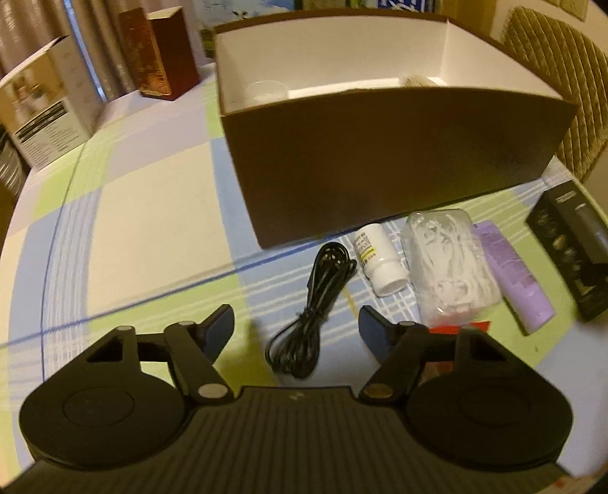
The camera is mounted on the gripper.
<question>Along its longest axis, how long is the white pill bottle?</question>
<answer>Approx. 51 millimeters</answer>
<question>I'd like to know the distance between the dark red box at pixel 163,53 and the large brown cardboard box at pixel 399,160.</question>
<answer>Approx. 369 millimeters</answer>
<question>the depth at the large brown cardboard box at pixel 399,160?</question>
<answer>Approx. 171 millimeters</answer>
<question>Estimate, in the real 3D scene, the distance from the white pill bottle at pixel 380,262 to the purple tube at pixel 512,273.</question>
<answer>Approx. 110 millimeters</answer>
